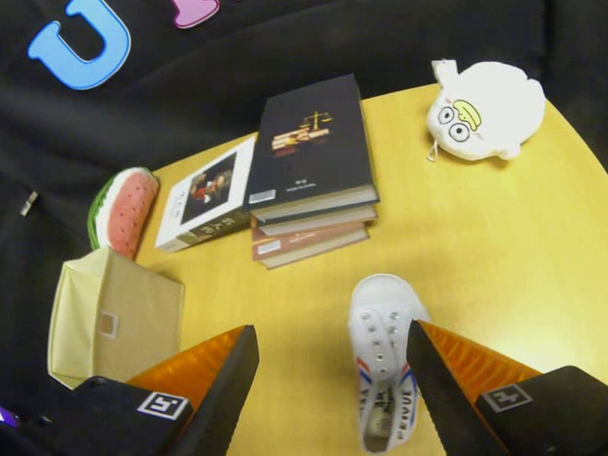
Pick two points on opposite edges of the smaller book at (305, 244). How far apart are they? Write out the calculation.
Physical span ≈ 14.0 cm
Endpoints: (252, 246), (349, 244)
Span in pixels = sqrt((349 - 252)^2 + (246 - 244)^2) = 97 px
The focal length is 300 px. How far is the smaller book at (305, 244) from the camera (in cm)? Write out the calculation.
Depth = focal length * physical span / span in pixels = 300 * 14.0 / 97 = 43.3 cm
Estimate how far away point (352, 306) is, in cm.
31.0
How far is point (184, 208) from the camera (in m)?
0.539
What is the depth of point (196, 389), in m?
0.081
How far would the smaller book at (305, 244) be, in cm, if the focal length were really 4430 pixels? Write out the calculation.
Depth = focal length * physical span / span in pixels = 4430 * 14.0 / 97 = 639.4 cm
